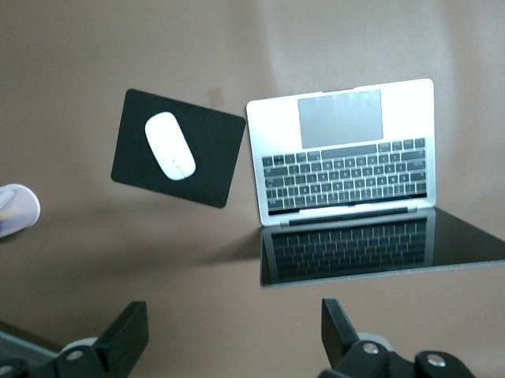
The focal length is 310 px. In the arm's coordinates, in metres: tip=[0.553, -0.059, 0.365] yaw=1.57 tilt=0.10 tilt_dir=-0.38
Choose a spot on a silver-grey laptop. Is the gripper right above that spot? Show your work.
Silver-grey laptop: at (348, 153)
Going straight down, the gripper lands at: (257, 189)
Gap right in the image ≈ 0.154 m
Gap up in the image ≈ 0.059 m
Image right, in the arm's axes = (cos(yaw), sin(yaw)) = (cos(1.57), sin(1.57)) = (0.001, 1.000)
Image up, in the arm's axes = (-sin(yaw), cos(yaw)) = (-1.000, 0.001)
Move = gap right · image right + gap up · image up = 0.154 · (0.001, 1.000) + 0.059 · (-1.000, 0.001) = (-0.059, 0.154) m
Goal = tip + move = (0.553, -0.059) + (-0.059, 0.154) = (0.494, 0.095) m
Distance to move = √((-0.059)² + 0.154²) = 0.165 m
Lined up (within 0.02 m)? 0.165 ≥ 0.02, so no
